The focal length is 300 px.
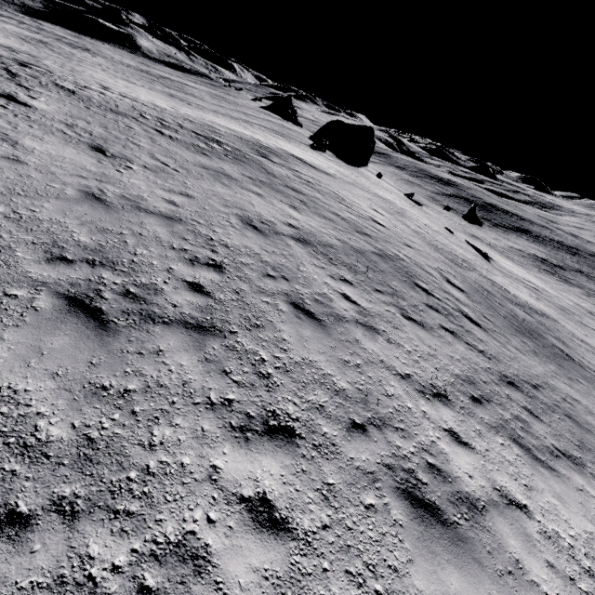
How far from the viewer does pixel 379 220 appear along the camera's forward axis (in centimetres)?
1794

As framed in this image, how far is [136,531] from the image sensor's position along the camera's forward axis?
111 inches

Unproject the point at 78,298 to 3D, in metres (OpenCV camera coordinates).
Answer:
(-3.48, 0.02, 4.73)

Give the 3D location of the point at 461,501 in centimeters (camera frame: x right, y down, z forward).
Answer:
(248, 308, 449)

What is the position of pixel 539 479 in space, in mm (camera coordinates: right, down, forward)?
(4837, 3630, 5941)

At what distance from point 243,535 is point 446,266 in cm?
1648

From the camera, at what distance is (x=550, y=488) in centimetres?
588

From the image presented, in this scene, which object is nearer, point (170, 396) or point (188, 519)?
point (188, 519)

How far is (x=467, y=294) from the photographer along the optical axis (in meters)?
14.3

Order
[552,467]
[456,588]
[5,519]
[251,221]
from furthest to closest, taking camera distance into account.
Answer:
[251,221] → [552,467] → [456,588] → [5,519]

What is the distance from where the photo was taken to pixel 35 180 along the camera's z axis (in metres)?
7.00

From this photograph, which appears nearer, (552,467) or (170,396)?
(170,396)

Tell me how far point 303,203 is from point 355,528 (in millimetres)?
13086

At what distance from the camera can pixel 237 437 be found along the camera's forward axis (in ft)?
12.9

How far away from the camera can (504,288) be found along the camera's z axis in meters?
18.6

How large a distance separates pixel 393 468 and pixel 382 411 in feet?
3.27

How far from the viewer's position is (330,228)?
12.8 m

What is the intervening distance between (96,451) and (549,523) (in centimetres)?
702

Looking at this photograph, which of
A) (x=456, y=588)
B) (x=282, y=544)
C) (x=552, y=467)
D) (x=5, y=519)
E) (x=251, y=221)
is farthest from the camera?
(x=251, y=221)

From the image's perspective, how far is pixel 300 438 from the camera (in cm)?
427

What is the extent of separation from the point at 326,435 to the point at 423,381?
325 centimetres

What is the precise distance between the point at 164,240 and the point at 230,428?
4826 mm

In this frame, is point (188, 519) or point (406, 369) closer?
point (188, 519)
